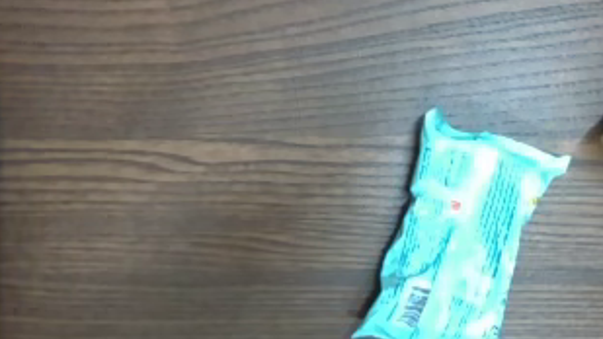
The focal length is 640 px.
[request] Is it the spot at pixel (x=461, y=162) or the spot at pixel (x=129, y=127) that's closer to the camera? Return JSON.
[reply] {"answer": "spot at pixel (x=461, y=162)"}
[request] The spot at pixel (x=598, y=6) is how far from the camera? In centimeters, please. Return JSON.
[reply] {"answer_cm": 33.8}
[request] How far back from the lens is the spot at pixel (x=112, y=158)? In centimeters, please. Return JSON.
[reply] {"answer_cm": 36.7}
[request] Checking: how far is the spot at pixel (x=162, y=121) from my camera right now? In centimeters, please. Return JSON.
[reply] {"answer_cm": 36.5}
